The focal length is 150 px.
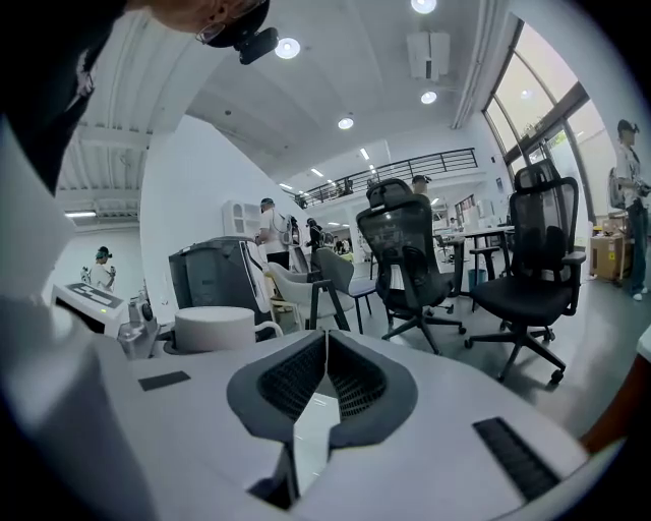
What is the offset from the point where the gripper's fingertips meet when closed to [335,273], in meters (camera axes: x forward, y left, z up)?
(1.064, -0.070, -0.074)

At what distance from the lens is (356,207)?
589.6cm

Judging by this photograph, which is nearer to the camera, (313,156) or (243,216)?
(243,216)

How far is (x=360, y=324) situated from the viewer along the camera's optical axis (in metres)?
1.232

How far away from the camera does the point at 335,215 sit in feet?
21.440

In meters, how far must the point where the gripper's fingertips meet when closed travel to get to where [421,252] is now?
0.888

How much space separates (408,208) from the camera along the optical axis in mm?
738

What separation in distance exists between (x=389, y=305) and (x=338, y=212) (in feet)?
19.099

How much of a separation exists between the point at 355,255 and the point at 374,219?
5206 millimetres

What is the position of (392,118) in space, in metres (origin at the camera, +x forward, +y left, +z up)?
(4.147, -2.321, 4.930)

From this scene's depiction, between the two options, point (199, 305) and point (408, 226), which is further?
point (199, 305)

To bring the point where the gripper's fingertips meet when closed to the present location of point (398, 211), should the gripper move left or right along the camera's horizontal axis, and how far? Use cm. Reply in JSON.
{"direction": "right", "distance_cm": 40.2}

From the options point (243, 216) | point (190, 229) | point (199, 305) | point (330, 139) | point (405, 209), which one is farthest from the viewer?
point (330, 139)

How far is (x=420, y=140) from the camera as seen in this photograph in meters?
4.272

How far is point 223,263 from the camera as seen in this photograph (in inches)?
45.68

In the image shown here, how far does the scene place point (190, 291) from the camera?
1204 mm

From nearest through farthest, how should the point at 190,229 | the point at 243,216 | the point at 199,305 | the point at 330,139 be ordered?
1. the point at 199,305
2. the point at 190,229
3. the point at 243,216
4. the point at 330,139

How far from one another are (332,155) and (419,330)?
670.2cm

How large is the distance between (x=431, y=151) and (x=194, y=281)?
22.979ft

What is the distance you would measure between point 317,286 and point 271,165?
283.87 inches

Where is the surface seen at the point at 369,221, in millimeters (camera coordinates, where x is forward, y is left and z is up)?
(982, -282, 234)

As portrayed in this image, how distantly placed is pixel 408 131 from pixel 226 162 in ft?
19.700

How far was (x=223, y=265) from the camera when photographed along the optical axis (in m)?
1.158

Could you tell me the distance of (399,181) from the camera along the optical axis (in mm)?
766

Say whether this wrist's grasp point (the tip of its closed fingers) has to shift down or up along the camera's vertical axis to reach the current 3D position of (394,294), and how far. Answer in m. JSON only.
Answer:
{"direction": "down", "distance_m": 0.189}

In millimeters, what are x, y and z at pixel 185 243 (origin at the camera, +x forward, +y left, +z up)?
(1791, 2076, 191)
